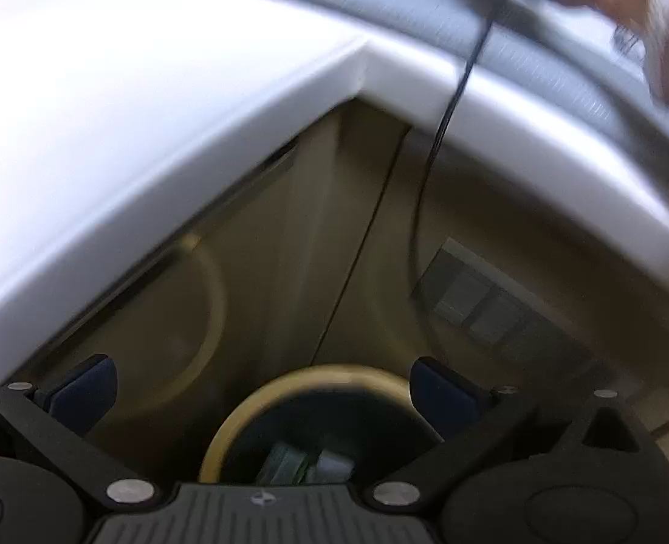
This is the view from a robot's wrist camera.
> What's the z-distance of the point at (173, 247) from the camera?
216 mm
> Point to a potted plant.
not in frame
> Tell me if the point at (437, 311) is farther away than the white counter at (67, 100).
yes
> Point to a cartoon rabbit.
cartoon rabbit not found
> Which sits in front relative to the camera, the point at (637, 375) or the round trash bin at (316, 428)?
the point at (637, 375)
